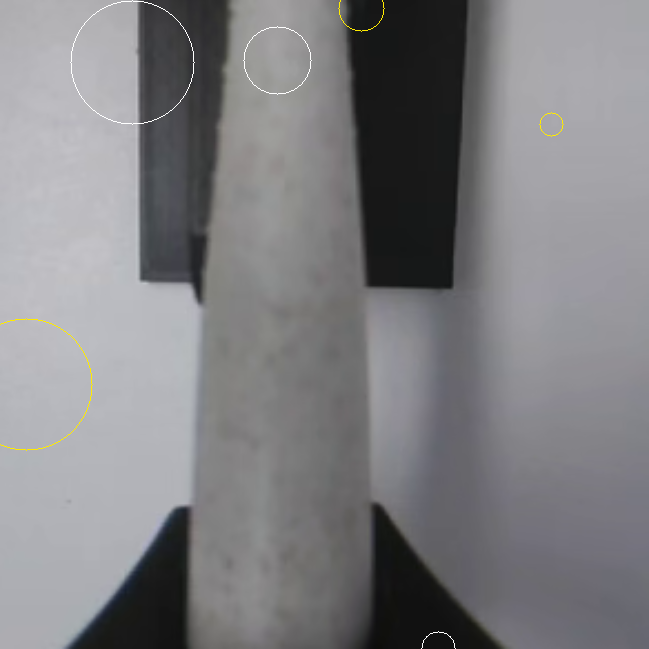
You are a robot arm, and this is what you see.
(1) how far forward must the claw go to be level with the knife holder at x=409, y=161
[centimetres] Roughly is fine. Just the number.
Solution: 11
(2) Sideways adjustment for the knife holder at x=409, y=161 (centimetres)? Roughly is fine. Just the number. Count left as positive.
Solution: -3
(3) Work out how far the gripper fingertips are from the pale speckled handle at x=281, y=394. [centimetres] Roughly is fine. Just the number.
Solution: 4
